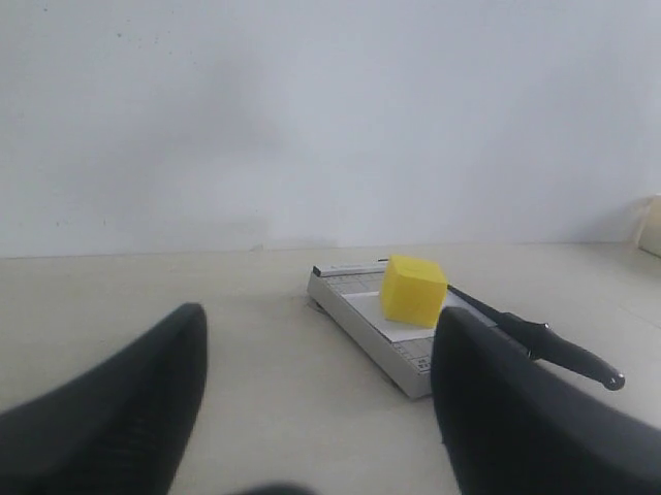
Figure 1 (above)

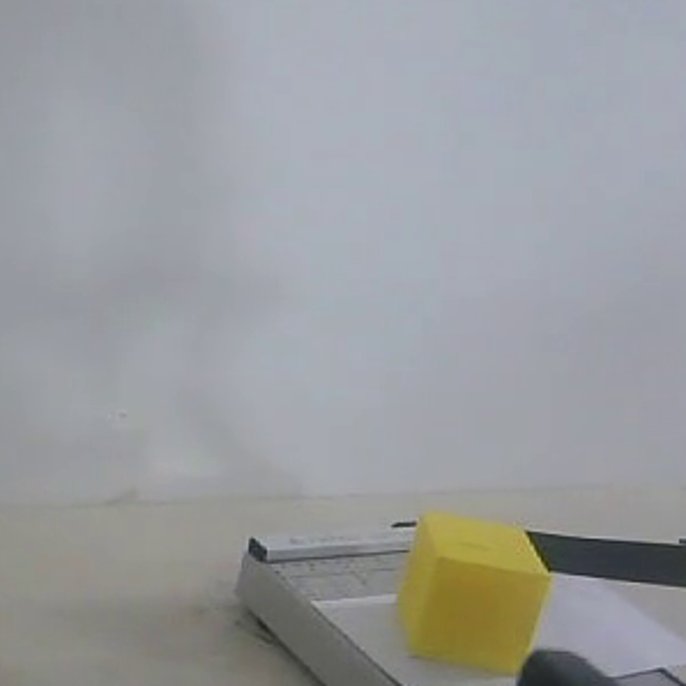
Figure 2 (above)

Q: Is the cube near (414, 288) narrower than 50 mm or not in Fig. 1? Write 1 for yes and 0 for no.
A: 0
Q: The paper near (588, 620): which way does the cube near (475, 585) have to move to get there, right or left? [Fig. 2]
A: right
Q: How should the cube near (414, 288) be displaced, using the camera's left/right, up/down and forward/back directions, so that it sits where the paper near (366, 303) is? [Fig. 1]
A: 52 mm to the left; 25 mm down; 43 mm forward
